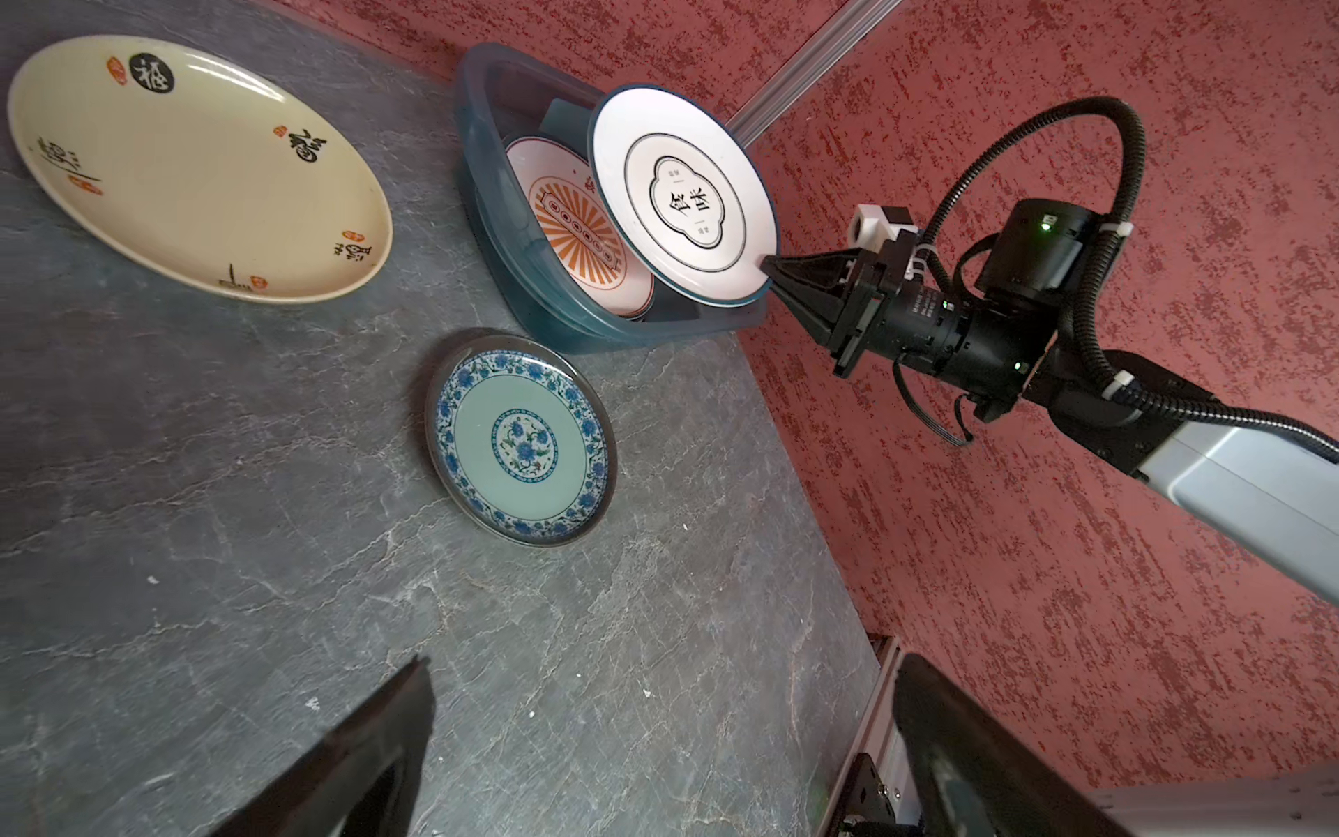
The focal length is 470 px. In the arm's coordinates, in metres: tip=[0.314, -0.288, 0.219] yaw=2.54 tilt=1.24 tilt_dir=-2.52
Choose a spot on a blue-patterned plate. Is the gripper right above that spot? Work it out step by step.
Blue-patterned plate: pixel (518, 423)
Where the gripper would land: (335, 745)
Gap right in the picture ≈ 0.051 m
Gap up in the picture ≈ 0.189 m
Picture right, in the arm's axes = (cos(yaw), sin(yaw)) = (cos(2.54), sin(2.54)) = (-0.824, 0.566)
Picture up, in the arm's axes = (-sin(yaw), cos(yaw)) = (-0.566, -0.824)
Move = gap right × picture right + gap up × picture up = 0.051 × (-0.824, 0.566) + 0.189 × (-0.566, -0.824) = (-0.149, -0.127) m
New position = tip + move = (0.314, -0.288) + (-0.149, -0.127) = (0.165, -0.415) m
Length of the move = √((-0.149)² + (-0.127)²) = 0.196 m
Lined up (within 0.02 m)? 0.196 ≥ 0.02, so no
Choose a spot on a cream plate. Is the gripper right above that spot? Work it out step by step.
Cream plate: pixel (676, 178)
Where the gripper would land: (335, 745)
Gap right in the picture ≈ 0.076 m
Gap up in the picture ≈ 0.352 m
Picture right, in the arm's axes = (cos(yaw), sin(yaw)) = (cos(2.54), sin(2.54)) = (-0.824, 0.566)
Picture up, in the arm's axes = (-sin(yaw), cos(yaw)) = (-0.566, -0.824)
Move = gap right × picture right + gap up × picture up = 0.076 × (-0.824, 0.566) + 0.352 × (-0.566, -0.824) = (-0.262, -0.247) m
New position = tip + move = (0.314, -0.288) + (-0.262, -0.247) = (0.052, -0.535) m
Length of the move = √((-0.262)² + (-0.247)²) = 0.360 m
Lined up (within 0.02 m)? 0.360 ≥ 0.02, so no
